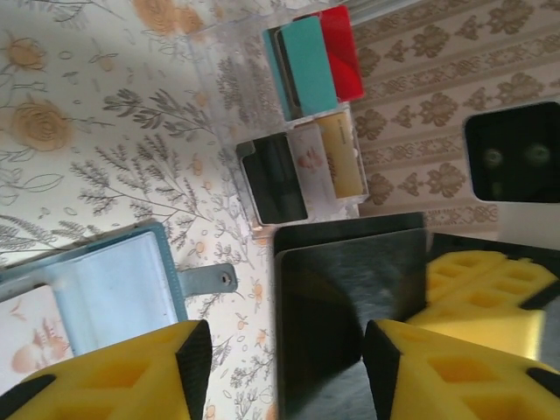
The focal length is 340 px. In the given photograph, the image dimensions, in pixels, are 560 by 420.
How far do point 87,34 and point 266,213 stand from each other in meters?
0.197

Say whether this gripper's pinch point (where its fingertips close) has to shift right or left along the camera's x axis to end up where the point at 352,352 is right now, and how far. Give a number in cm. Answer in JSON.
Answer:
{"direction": "right", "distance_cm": 1.7}

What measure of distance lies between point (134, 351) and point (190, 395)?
0.054 feet

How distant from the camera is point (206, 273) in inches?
9.71

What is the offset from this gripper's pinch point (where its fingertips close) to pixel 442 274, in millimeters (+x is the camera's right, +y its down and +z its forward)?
(58, -11, 33)

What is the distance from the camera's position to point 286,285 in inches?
3.15

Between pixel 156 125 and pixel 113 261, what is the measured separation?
0.352 feet

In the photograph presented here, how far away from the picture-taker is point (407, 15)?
2.302 feet

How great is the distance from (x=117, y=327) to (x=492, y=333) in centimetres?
19.4

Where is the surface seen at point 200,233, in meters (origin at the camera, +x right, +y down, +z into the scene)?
(-0.069, 0.019, 0.285)

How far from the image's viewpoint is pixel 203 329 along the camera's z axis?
0.086 meters

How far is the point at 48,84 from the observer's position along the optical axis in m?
0.191

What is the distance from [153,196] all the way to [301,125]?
0.158 m

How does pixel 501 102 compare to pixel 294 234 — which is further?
pixel 501 102

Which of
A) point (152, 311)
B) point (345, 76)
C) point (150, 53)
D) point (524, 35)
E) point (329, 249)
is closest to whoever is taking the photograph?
point (329, 249)

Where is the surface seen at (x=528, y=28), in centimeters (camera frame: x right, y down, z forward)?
(43.3, -32.1, 59.4)

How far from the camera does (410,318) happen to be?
0.332ft

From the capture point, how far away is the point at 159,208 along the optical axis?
25.0 centimetres

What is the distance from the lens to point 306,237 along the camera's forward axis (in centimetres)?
8.3

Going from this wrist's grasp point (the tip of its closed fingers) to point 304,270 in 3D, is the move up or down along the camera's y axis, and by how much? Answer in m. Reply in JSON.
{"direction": "up", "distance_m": 0.020}

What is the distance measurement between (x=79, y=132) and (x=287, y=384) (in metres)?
0.194

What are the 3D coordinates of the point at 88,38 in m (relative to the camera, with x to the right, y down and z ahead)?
(-0.123, -0.110, 0.214)

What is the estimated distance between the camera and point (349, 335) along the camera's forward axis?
9.1 cm

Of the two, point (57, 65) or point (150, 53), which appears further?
point (150, 53)

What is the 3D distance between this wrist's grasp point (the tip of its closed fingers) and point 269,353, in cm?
28.6

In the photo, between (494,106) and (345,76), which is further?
(494,106)

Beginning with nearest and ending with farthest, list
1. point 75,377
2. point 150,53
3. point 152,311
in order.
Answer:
point 75,377 → point 152,311 → point 150,53
